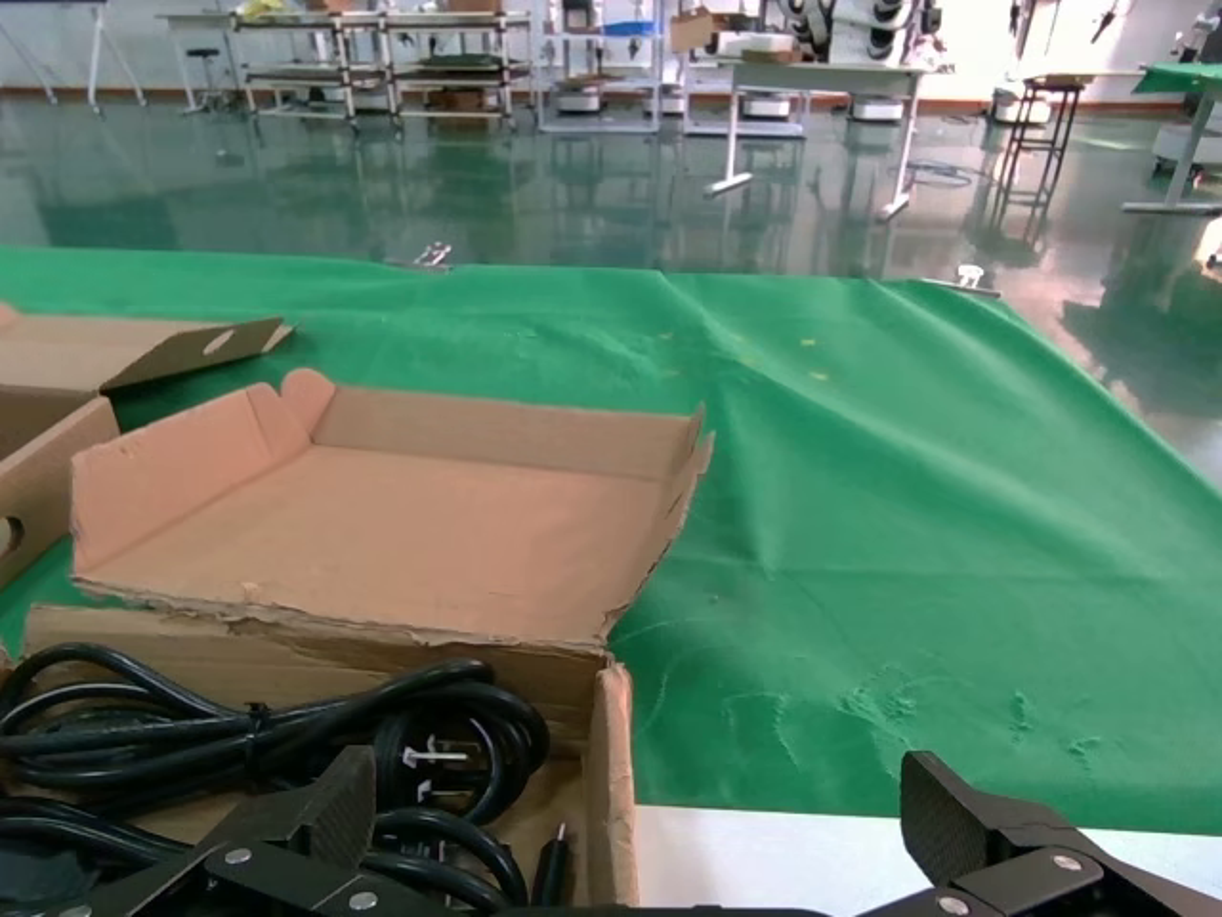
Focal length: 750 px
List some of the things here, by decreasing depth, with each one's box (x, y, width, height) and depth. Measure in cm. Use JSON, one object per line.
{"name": "metal stool", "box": [185, 48, 36, 65], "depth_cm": 518.6}
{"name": "metal shelf rack", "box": [231, 13, 168, 119], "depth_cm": 485.1}
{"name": "metal shelf rack", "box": [380, 11, 153, 113], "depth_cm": 473.5}
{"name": "metal shelf rack", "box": [533, 0, 137, 134], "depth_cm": 471.9}
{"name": "metal shelf rack", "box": [680, 59, 131, 80], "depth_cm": 438.4}
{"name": "metal stool", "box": [1004, 75, 86, 114], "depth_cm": 403.5}
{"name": "open cardboard box", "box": [668, 6, 48, 47], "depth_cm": 315.2}
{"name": "white folding table", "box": [705, 61, 221, 159], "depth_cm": 294.9}
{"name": "open cardboard box", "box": [741, 46, 61, 19], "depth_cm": 281.6}
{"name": "open cardboard box", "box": [0, 304, 290, 284], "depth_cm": 44.8}
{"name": "green tablecloth", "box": [0, 250, 1222, 581], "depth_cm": 38.5}
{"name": "open cardboard box", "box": [27, 371, 685, 533], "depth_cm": 34.0}
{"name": "black power cable", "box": [0, 644, 550, 269], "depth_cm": 24.3}
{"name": "white folding table", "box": [636, 806, 586, 109], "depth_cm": 23.2}

